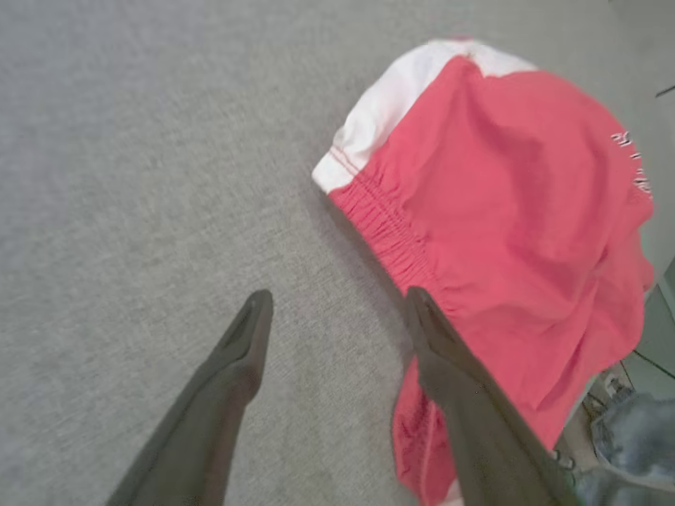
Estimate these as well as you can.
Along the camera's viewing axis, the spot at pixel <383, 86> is 6.0 in out.
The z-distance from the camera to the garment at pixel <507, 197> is 6.9 in.
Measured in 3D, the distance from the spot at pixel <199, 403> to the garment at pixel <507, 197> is 6.6 in.
